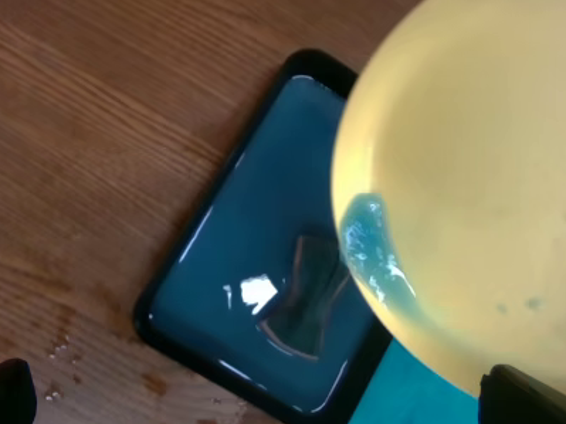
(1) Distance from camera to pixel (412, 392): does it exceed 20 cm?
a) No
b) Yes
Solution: b) Yes
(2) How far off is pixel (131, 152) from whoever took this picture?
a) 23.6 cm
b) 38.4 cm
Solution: b) 38.4 cm
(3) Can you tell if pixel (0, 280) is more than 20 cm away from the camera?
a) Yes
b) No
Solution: a) Yes
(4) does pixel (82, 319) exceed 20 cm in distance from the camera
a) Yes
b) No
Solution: a) Yes
